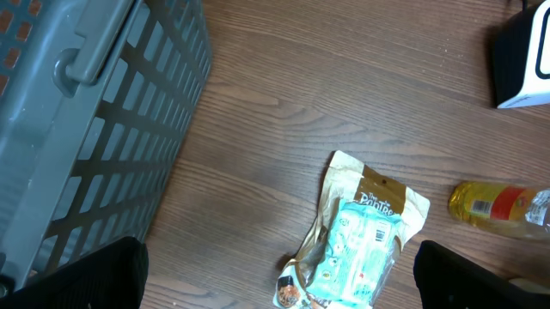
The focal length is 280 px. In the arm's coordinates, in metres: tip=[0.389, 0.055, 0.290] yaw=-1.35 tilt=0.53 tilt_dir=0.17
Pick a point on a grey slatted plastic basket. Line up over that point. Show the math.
Grey slatted plastic basket: at (104, 72)
Spot straight below the gripper: (268, 195)
Offset right in the image ≈ -0.085 m
Offset up in the image ≈ 0.078 m
Image right, in the arm's axes = (cos(yaw), sin(yaw)) = (cos(-1.35), sin(-1.35)) = (0.219, -0.976)
Image up, in the arm's axes = (-sin(yaw), cos(yaw)) = (0.976, 0.219)
Move = offset right × image right + offset up × image up = -0.085 × (0.219, -0.976) + 0.078 × (0.976, 0.219) = (0.058, 0.100) m
Target = tip + move = (0.389, 0.055) + (0.058, 0.100) = (0.447, 0.155) m
Distance to move = √(0.058² + 0.100²) = 0.116 m
Already lined up (within 0.02 m)? 0.116 ≥ 0.02, so no
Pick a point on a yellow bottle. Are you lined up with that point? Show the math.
Yellow bottle: at (503, 209)
Spot straight below the gripper: (268, 195)
Offset right in the image ≈ 0.263 m
Offset up in the image ≈ -0.009 m
Image right, in the arm's axes = (cos(yaw), sin(yaw)) = (cos(-1.35), sin(-1.35)) = (0.219, -0.976)
Image up, in the arm's axes = (-sin(yaw), cos(yaw)) = (0.976, 0.219)
Move = offset right × image right + offset up × image up = 0.263 × (0.219, -0.976) + (-0.009) × (0.976, 0.219) = (0.049, -0.259) m
Target = tip + move = (0.389, 0.055) + (0.049, -0.259) = (0.438, -0.204) m
Distance to move = √(0.049² + (-0.259)²) = 0.264 m
Lined up (within 0.02 m)? 0.264 ≥ 0.02, so no
